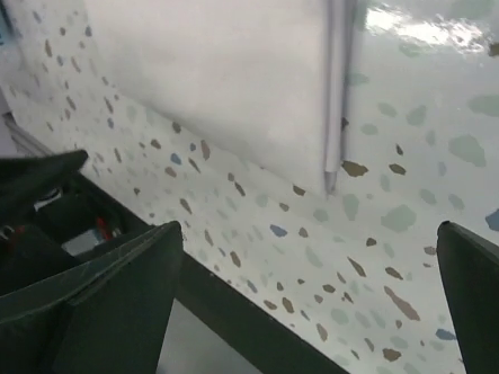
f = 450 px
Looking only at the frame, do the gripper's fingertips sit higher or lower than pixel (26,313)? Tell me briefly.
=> The gripper's fingertips are higher in the frame.
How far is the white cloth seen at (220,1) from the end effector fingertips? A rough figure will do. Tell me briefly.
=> It's 7 inches.
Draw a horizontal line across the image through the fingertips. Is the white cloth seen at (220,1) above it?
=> Yes.
